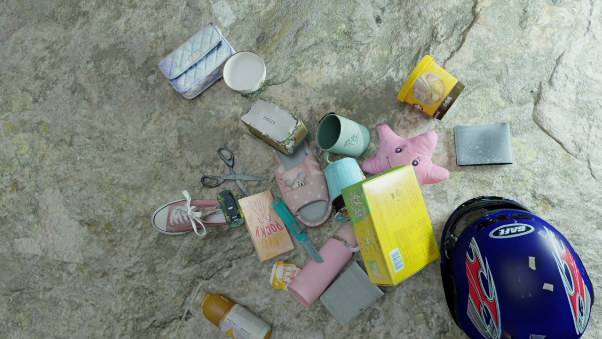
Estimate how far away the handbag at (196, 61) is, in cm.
116.5
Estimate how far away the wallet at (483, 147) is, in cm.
98.2
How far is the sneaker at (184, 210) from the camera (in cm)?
105.1
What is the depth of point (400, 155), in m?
0.943
